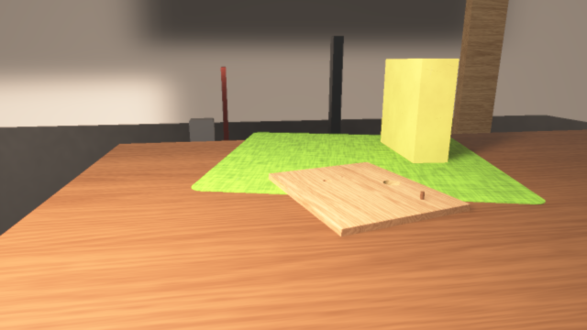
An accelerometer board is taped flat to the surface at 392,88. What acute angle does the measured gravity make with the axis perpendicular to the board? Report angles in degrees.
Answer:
90 deg.
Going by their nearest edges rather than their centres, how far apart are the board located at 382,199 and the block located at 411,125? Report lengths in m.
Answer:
0.089 meters.
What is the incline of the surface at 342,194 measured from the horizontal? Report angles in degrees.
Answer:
0 deg.
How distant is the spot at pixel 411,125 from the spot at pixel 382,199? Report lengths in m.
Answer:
0.257 meters.
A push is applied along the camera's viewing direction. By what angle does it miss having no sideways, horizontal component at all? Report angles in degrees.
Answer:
75 deg.
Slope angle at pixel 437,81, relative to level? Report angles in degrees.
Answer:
90 deg.
